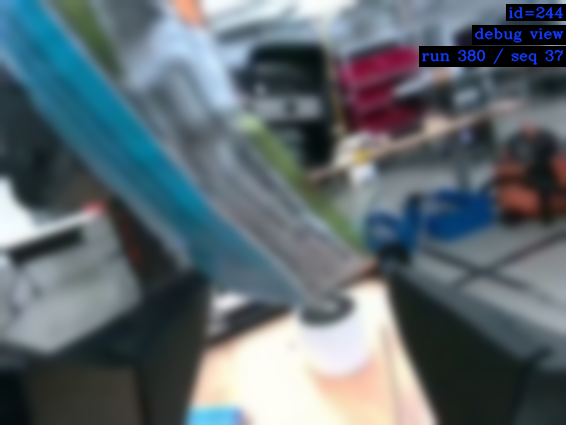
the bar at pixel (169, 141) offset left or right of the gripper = Left 1 inch.
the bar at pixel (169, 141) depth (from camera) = 3 inches.
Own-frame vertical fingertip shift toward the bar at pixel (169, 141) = Up.
